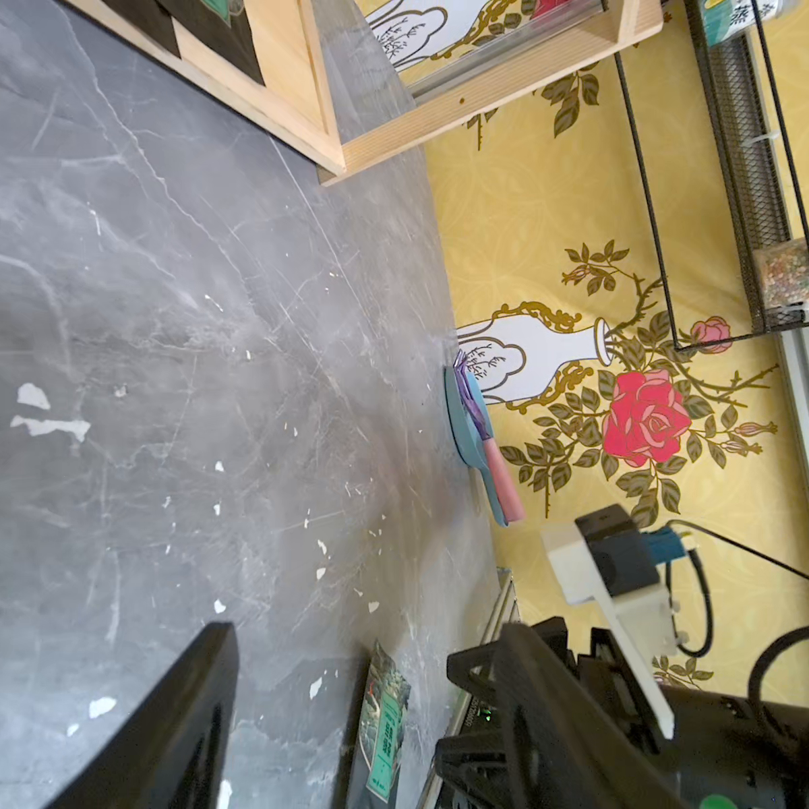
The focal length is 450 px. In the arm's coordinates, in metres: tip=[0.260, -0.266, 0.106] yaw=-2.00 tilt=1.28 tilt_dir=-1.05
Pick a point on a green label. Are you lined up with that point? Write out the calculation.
Green label: pixel (389, 726)
Where the gripper would land if it went straight down: (61, 637)
Gap right in the picture: about 0.219 m
Gap up in the picture: about -0.056 m
Picture right, in the arm's axes = (cos(yaw), sin(yaw)) = (cos(-2.00), sin(-2.00)) = (-0.416, -0.909)
Picture up, in the arm's axes = (-sin(yaw), cos(yaw)) = (0.909, -0.416)
Move = gap right * picture right + gap up * picture up = 0.219 * (-0.416, -0.909) + (-0.056) * (0.909, -0.416) = (-0.142, -0.176) m
New position = tip + move = (0.260, -0.266) + (-0.142, -0.176) = (0.118, -0.442) m
Length of the move = sqrt((-0.142)^2 + (-0.176)^2) = 0.226 m
Lined up (within 0.02 m)? 0.226 >= 0.02, so no
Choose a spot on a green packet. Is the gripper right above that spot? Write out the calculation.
Green packet: pixel (376, 768)
Where the gripper would land if it went straight down: (61, 637)
Gap right in the picture: about 0.202 m
Gap up in the picture: about -0.072 m
Picture right, in the arm's axes = (cos(yaw), sin(yaw)) = (cos(-2.00), sin(-2.00)) = (-0.416, -0.909)
Picture up, in the arm's axes = (-sin(yaw), cos(yaw)) = (0.909, -0.416)
Move = gap right * picture right + gap up * picture up = 0.202 * (-0.416, -0.909) + (-0.072) * (0.909, -0.416) = (-0.149, -0.154) m
New position = tip + move = (0.260, -0.266) + (-0.149, -0.154) = (0.111, -0.420) m
Length of the move = sqrt((-0.149)^2 + (-0.154)^2) = 0.214 m
Lined up (within 0.02 m)? 0.214 >= 0.02, so no
